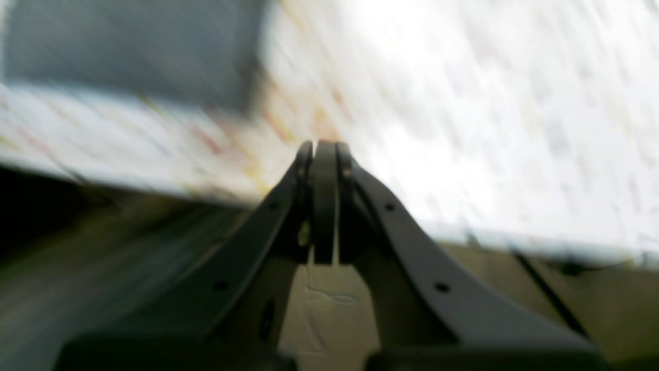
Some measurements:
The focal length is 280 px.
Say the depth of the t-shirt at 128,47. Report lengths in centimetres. 20.5cm.
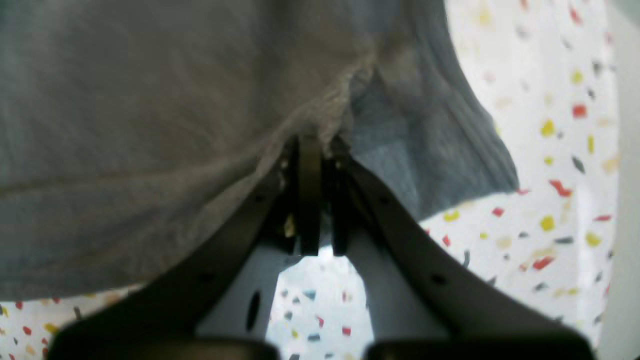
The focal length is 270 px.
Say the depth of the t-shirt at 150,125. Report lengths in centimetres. 17.3cm.
